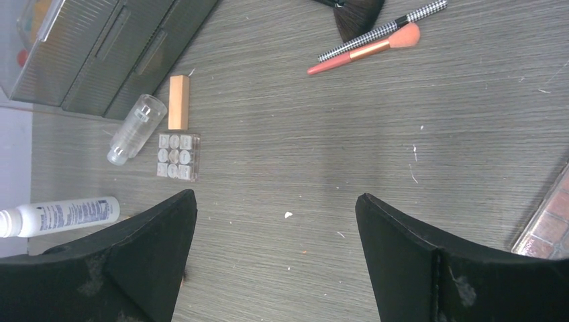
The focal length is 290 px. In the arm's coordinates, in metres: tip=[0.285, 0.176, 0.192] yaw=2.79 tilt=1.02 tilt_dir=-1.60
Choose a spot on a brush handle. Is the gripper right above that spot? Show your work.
Brush handle: pixel (372, 37)
Going straight down, the gripper lands at: (353, 191)
Offset right in the picture ≈ 0.025 m
Offset up in the picture ≈ 0.158 m
Picture right, in the arm's axes = (cos(yaw), sin(yaw)) = (cos(2.79), sin(2.79)) = (-0.939, 0.344)
Picture up, in the arm's axes = (-sin(yaw), cos(yaw)) = (-0.344, -0.939)
Move = offset right × picture right + offset up × picture up = 0.025 × (-0.939, 0.344) + 0.158 × (-0.344, -0.939) = (-0.078, -0.140) m
Target = tip + move = (0.285, 0.176) + (-0.078, -0.140) = (0.207, 0.036) m
Distance to move = √((-0.078)² + (-0.140)²) = 0.160 m
Lined up (within 0.02 m)? 0.160 ≥ 0.02, so no
